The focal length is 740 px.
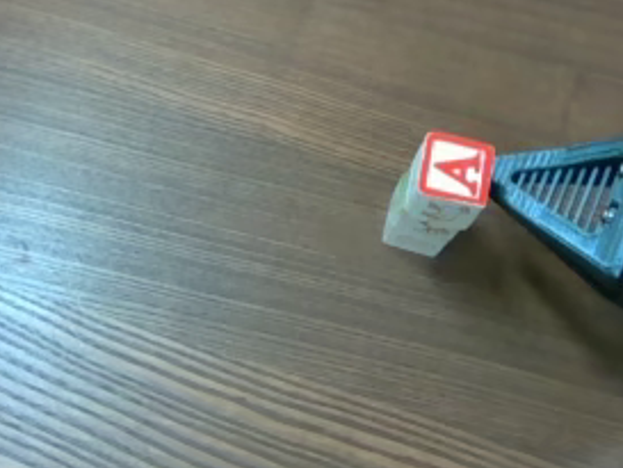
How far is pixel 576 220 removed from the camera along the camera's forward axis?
31.1 cm

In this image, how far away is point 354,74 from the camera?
0.426 metres

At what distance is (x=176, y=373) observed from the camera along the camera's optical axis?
0.365m

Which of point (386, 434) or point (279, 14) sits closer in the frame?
point (386, 434)

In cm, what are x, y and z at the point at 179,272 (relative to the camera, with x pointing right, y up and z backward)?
(-6.8, -1.9, -38.1)

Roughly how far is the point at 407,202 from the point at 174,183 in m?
0.135

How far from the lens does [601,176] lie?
0.313 m

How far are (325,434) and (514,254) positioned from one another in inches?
5.39

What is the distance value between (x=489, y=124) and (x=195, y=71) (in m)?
0.171

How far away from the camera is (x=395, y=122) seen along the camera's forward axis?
1.370 feet

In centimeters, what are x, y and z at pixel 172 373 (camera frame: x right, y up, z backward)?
(-6.8, -6.7, -36.5)

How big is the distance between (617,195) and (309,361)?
16.4 cm

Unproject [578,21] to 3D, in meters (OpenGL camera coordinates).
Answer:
(0.163, 0.130, -0.448)

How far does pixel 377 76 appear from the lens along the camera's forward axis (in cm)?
42.6

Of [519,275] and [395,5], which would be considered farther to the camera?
[395,5]

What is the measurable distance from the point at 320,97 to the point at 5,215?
0.182 m

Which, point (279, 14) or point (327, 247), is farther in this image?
point (279, 14)

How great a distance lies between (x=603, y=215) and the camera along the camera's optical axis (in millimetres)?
307

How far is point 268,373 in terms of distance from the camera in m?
0.368

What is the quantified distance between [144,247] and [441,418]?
0.172m

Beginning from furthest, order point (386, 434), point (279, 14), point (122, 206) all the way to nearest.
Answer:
point (279, 14)
point (122, 206)
point (386, 434)

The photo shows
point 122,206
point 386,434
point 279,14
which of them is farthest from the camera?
point 279,14

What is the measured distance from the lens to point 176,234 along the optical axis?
0.387 metres
